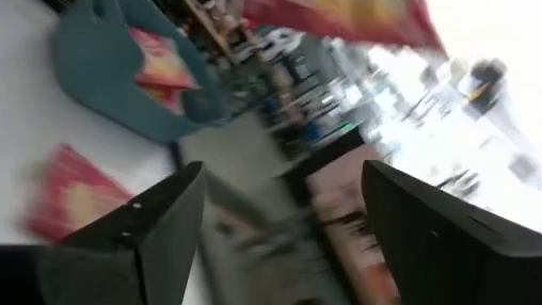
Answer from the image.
Input: In the gripper's own frame, what's the up/down move from the current aim to the red snack packet located at (82, 194)? In meters, please.
Output: down 0.135
Input: Along the approach axis only, how far from the fingertips to the teal basket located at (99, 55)? In meters, please. Number only.
Output: 0.307
Input: how much to nudge the hand left or right for the red snack packet located at (82, 194)
In meters, please.
Output: left 0.173
Input: Should the end effector go left or right so it's aligned with the teal basket?
Output: left
Input: Estimate depth: the red snack packet located at (82, 194). In meters, please. Number only.
Output: 0.335
